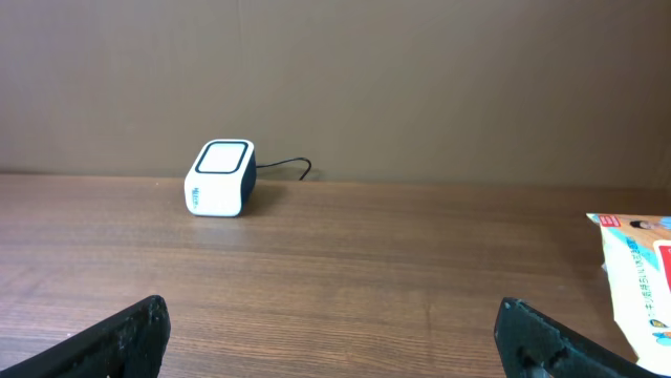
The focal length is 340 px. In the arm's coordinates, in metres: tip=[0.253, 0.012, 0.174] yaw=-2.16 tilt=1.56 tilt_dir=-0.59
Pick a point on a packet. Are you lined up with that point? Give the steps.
Packet: pixel (634, 234)
Spot straight below the gripper: below the image
Error right in the image ≈ 0.322 m
Error up in the image ≈ 0.239 m
Image right, in the arm's axes = (cos(yaw), sin(yaw)) = (cos(-2.16), sin(-2.16)) = (-0.556, -0.831)
Image up, in the arm's axes = (-sin(yaw), cos(yaw)) = (0.831, -0.556)
Move = error right × image right + error up × image up = 0.322 × (-0.556, -0.831) + 0.239 × (0.831, -0.556) = (0.020, -0.400) m
New position = tip + move = (0.253, 0.012) + (0.020, -0.400) = (0.273, -0.388) m
Length of the move = √(0.020² + (-0.400)²) = 0.400 m
Lined up (within 0.02 m)? 0.400 ≥ 0.02, so no
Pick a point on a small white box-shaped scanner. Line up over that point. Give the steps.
Small white box-shaped scanner: pixel (220, 182)
Spot straight below the gripper: below the image
Error right in the image ≈ -0.170 m
Error up in the image ≈ 0.387 m
Image right, in the arm's axes = (cos(yaw), sin(yaw)) = (cos(-2.16), sin(-2.16)) = (-0.556, -0.831)
Image up, in the arm's axes = (-sin(yaw), cos(yaw)) = (0.831, -0.556)
Move = error right × image right + error up × image up = -0.170 × (-0.556, -0.831) + 0.387 × (0.831, -0.556) = (0.416, -0.074) m
New position = tip + move = (0.253, 0.012) + (0.416, -0.074) = (0.669, -0.062) m
Length of the move = √(0.416² + (-0.074)²) = 0.423 m
Already lined up (within 0.02 m)? 0.423 ≥ 0.02, so no
